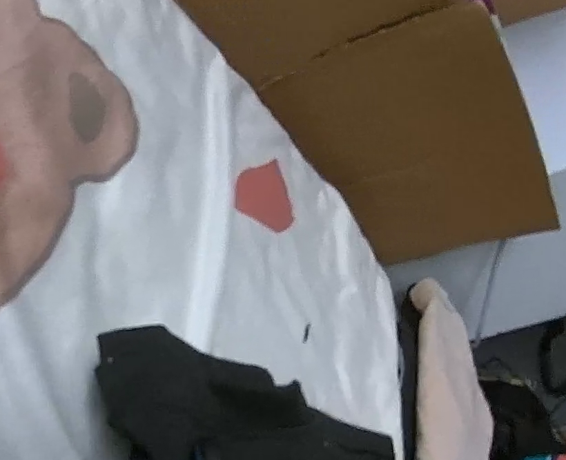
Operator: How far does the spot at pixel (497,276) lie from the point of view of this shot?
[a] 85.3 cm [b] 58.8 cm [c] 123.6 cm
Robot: b
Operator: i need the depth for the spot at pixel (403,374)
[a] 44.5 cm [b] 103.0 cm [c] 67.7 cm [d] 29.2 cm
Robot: a
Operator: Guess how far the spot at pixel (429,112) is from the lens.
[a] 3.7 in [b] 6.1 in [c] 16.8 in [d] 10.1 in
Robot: c
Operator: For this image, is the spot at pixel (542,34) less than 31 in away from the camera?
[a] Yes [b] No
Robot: a
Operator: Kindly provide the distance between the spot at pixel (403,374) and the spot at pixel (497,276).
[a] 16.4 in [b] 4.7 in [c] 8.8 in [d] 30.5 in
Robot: c
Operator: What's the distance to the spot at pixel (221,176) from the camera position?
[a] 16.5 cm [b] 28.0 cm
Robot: b
